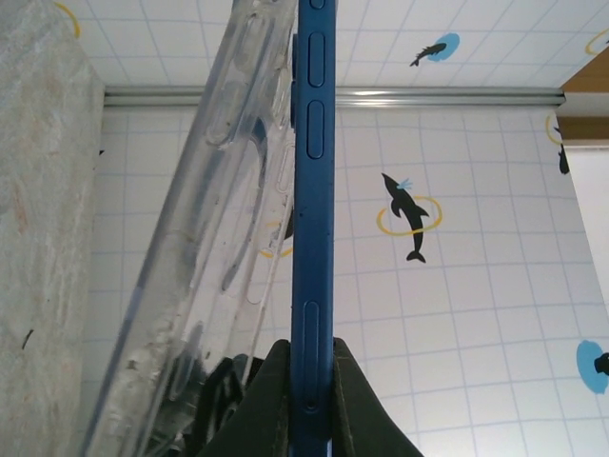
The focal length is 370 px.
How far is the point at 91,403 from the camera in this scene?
58.1 centimetres

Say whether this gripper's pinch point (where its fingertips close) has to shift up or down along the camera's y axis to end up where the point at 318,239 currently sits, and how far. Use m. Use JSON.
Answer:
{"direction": "up", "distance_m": 0.031}

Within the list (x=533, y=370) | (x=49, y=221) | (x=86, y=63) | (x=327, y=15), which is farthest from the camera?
(x=533, y=370)

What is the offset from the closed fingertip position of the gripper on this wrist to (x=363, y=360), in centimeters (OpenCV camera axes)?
(10.5, 19.4, 55.6)

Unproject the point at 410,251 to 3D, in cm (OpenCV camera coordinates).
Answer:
(20.5, 4.1, 71.3)

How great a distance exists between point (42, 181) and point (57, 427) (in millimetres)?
304

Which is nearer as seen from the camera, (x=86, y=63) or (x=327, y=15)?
(x=327, y=15)

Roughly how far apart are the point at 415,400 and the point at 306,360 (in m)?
0.661

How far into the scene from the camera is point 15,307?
1.278 ft

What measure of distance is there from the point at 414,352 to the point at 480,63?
0.565 meters

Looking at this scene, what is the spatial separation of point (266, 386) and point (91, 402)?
65.4cm

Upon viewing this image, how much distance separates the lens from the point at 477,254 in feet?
2.387

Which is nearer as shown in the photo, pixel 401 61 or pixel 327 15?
pixel 327 15

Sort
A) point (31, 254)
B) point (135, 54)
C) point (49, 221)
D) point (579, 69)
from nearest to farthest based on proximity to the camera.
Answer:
point (31, 254), point (49, 221), point (135, 54), point (579, 69)

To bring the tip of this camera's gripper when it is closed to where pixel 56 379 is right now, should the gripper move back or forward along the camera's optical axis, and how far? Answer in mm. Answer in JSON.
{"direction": "forward", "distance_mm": 365}

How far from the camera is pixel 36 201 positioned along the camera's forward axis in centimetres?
43.5

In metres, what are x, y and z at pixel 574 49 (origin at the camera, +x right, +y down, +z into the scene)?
(0.515, -0.343, 0.702)

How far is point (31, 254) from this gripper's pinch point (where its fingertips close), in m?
0.451

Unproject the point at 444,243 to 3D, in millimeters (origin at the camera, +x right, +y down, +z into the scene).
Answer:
(276, 25, 726)

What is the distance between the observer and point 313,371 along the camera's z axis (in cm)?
7.3

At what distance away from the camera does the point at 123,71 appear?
664mm

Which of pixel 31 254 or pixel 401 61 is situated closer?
pixel 31 254

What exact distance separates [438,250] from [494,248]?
0.119 metres

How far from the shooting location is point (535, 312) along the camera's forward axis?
71.1cm

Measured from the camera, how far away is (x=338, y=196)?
725mm

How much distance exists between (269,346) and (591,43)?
811mm

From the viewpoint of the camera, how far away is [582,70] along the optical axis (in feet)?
2.562
